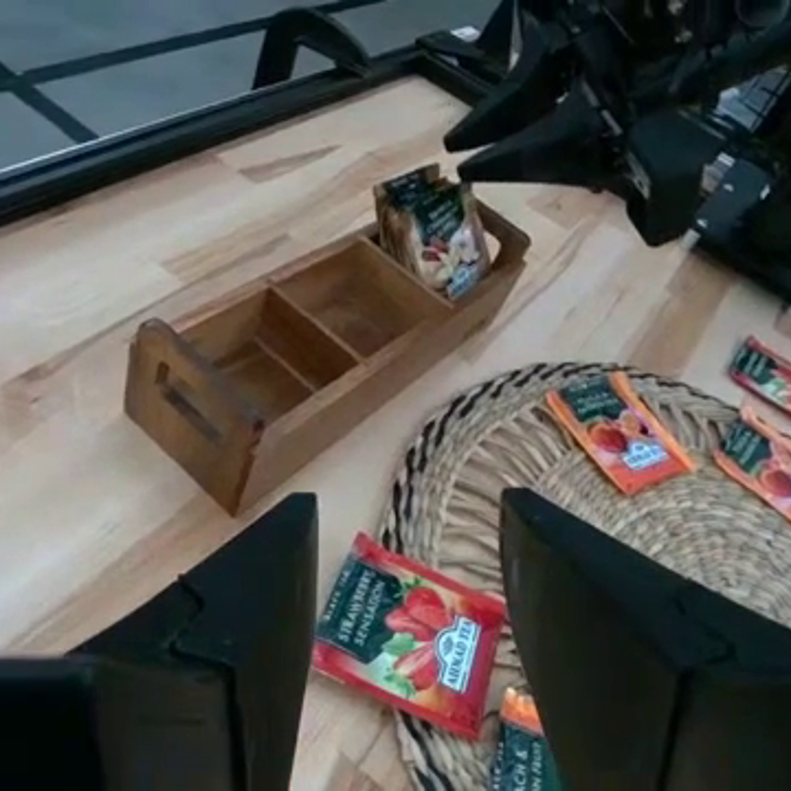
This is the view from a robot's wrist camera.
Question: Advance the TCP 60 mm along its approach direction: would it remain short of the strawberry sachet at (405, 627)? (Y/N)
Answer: Y

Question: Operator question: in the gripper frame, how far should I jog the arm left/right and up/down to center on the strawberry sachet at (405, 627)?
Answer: right 13 mm; down 132 mm

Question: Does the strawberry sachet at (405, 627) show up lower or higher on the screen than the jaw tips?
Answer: lower

